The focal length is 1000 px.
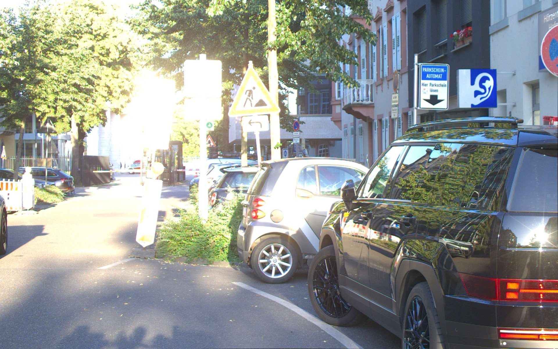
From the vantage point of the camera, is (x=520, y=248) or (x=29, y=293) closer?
(x=520, y=248)

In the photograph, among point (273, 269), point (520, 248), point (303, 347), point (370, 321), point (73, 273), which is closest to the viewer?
point (520, 248)

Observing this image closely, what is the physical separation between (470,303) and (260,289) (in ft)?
21.2

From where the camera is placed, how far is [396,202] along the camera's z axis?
755 cm

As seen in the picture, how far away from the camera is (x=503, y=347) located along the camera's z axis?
17.3ft

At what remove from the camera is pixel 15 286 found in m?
12.0

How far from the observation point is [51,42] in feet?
139

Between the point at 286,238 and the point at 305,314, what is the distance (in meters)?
2.82

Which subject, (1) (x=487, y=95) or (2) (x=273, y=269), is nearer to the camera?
(2) (x=273, y=269)

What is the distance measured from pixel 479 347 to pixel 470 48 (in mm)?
19717

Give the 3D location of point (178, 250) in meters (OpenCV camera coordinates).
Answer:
(-1.56, 1.24, 15.72)

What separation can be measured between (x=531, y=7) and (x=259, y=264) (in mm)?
10490

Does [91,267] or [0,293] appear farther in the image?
[91,267]

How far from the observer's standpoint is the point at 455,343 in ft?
18.2

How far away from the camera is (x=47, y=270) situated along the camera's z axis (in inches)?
552

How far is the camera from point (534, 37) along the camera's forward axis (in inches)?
787

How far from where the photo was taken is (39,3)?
1690 inches

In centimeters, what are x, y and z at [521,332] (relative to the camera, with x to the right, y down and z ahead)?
(129, 84, 525)

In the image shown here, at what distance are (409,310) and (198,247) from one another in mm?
9049

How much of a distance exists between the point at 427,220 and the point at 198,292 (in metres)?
5.75

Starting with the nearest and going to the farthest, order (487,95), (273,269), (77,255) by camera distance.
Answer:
(273,269) < (77,255) < (487,95)

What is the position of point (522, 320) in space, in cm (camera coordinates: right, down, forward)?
(130, 79, 528)

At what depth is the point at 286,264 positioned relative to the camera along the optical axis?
1219cm
